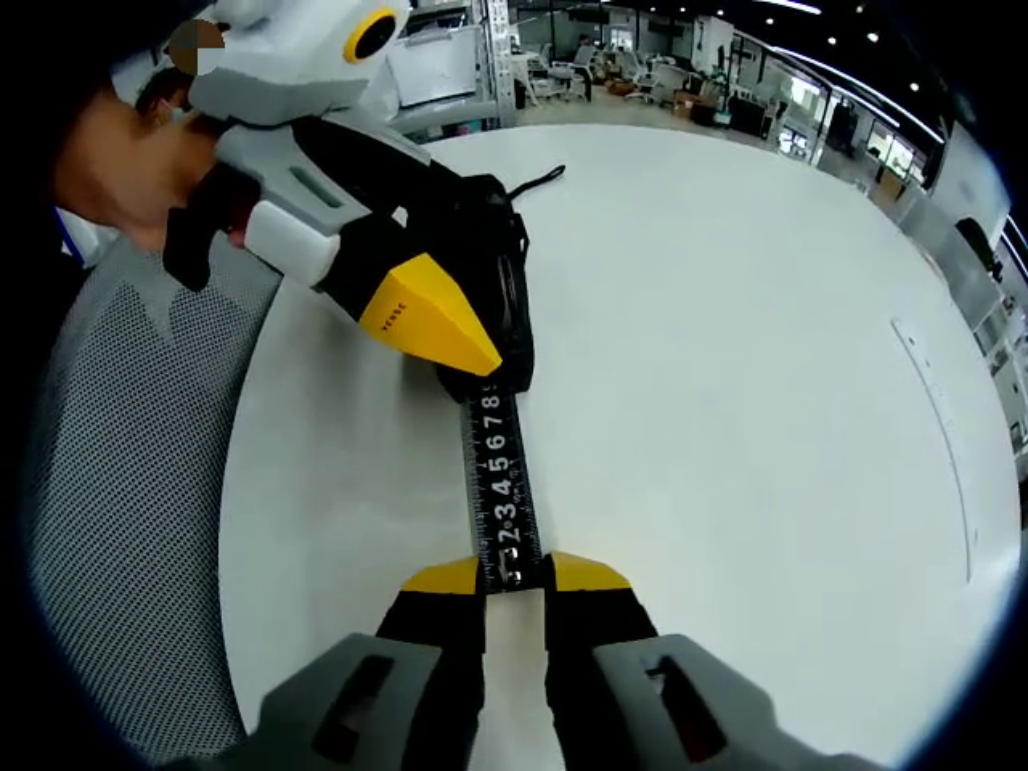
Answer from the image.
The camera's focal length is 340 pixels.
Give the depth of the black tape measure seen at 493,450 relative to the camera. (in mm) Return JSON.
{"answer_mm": 130}
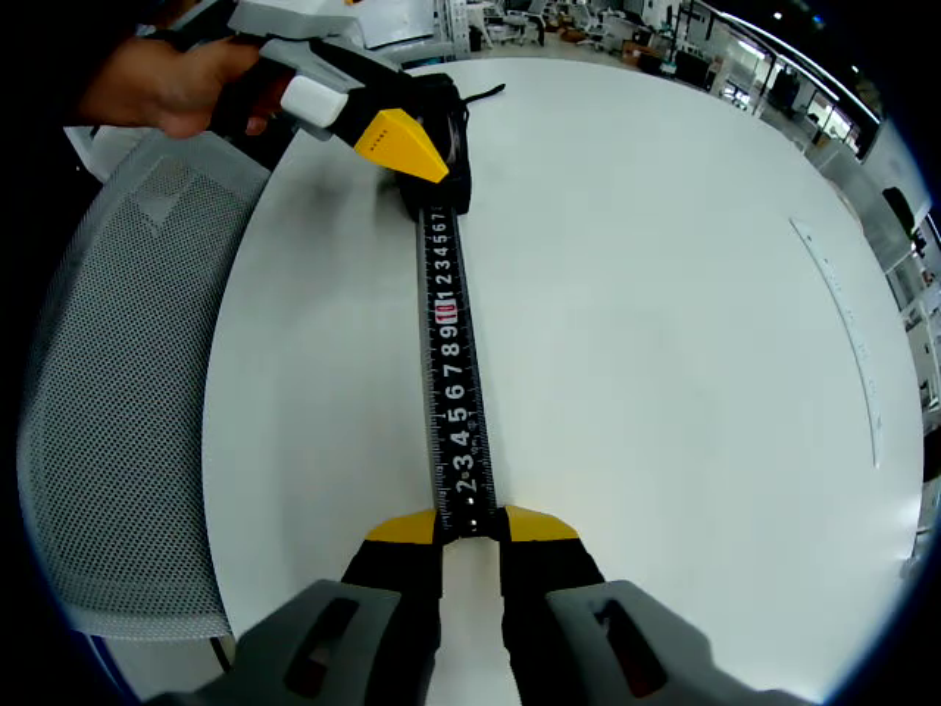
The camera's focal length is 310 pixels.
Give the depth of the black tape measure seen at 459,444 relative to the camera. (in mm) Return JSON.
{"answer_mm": 120}
